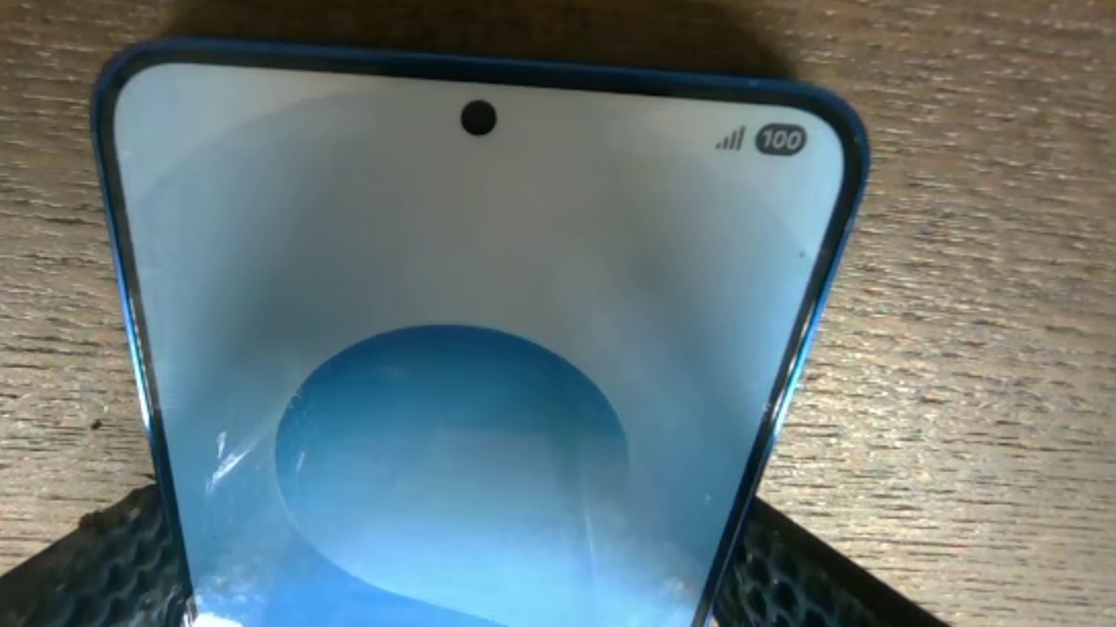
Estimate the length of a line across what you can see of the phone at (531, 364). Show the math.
Physical size ≈ 7.3 cm
Opposite edges: (132, 343), (795, 378)
Size in pixels = sqrt((795 - 132)^2 + (378 - 343)^2) = 664 px
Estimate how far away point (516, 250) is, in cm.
6.6
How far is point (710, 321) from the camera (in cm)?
6.9
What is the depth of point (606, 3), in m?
0.07
